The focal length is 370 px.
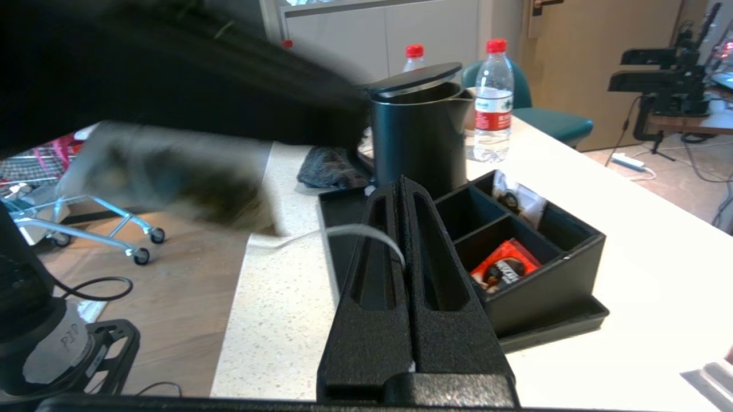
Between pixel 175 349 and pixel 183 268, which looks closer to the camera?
pixel 175 349

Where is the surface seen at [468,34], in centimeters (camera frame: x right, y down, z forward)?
(63.6, -107.5, 229.9)

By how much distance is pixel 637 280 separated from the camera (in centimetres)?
38.3

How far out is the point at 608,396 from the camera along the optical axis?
0.927ft

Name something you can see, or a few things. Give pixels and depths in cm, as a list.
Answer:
- black organiser tray (550, 274): 32.1 cm
- black kettle (418, 134): 45.5 cm

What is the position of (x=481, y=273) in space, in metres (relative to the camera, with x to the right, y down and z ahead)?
(0.119, 0.070, 0.383)

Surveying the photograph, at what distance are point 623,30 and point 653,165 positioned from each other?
90.2 centimetres

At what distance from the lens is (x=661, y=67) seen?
1.169m

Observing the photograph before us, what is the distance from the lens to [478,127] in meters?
0.694

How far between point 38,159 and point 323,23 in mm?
1515

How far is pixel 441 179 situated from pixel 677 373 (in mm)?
301

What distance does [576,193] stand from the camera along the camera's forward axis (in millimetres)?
556

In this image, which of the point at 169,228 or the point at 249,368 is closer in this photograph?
the point at 249,368

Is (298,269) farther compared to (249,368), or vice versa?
(298,269)

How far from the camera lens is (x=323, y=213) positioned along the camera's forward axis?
584 mm

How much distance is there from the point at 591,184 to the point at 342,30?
1862mm

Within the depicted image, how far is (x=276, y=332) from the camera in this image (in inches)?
15.25

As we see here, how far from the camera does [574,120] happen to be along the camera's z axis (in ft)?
4.933
